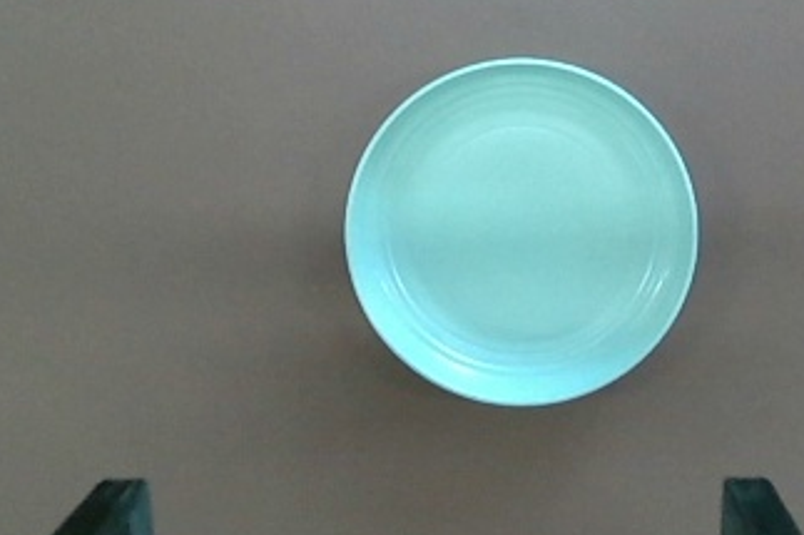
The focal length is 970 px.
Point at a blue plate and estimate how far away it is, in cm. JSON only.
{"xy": [523, 210], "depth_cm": 56.1}
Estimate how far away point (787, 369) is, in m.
0.57
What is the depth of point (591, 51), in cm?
55.5
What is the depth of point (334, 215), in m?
0.57
